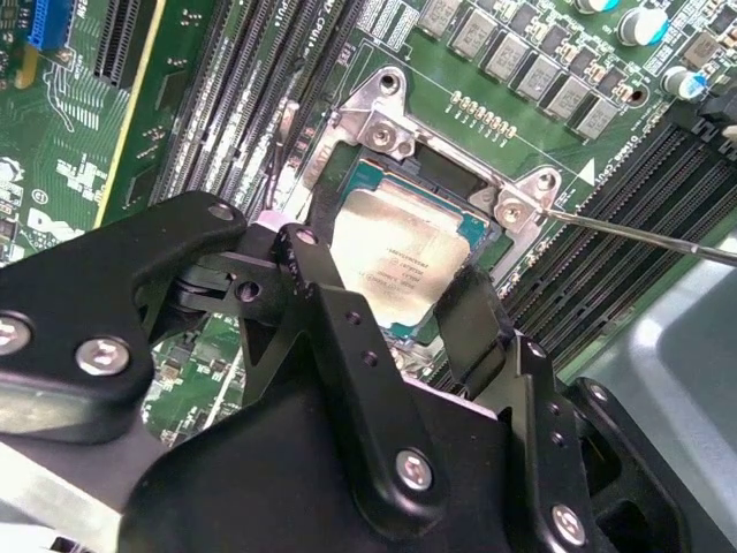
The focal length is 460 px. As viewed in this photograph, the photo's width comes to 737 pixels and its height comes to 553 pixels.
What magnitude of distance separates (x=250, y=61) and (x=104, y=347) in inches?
3.74

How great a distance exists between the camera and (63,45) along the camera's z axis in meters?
0.127

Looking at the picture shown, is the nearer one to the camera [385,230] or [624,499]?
[624,499]

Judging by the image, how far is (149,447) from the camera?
0.061 metres

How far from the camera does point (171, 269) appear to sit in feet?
0.282

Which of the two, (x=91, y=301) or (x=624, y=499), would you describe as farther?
(x=624, y=499)

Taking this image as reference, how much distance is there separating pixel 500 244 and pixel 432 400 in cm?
8.0

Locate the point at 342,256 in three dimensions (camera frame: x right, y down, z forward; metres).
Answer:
(-0.008, -0.006, 0.149)

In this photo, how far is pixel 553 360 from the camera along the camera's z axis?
17.4 centimetres

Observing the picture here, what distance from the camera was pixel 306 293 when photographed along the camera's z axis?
93 mm

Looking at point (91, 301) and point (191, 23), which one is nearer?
point (91, 301)

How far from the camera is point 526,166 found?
139mm

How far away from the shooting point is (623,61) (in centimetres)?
12.4

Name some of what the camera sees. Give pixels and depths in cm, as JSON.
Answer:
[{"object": "cpu", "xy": [403, 258], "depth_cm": 14.8}, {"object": "socket", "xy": [379, 108], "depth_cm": 13.1}]

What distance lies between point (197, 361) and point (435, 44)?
14.6 centimetres

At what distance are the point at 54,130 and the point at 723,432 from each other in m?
0.217

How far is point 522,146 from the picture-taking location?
0.447 feet

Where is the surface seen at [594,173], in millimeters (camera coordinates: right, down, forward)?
(70, -31, 139)
